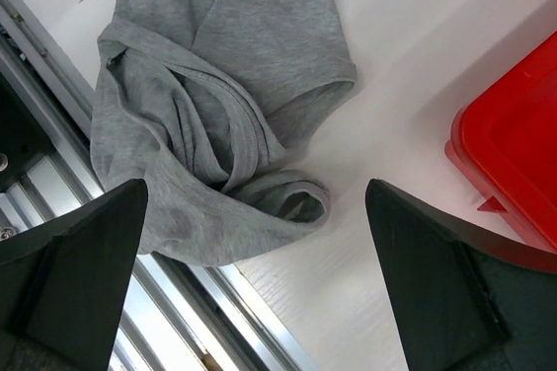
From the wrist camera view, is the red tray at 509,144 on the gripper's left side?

No.

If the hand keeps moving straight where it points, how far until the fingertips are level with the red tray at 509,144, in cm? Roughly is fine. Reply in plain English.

The gripper's remaining advance to be level with the red tray at 509,144 is 8 cm.

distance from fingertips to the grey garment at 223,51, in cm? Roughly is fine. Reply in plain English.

The gap between the jaw tips and the grey garment at 223,51 is about 15 cm.

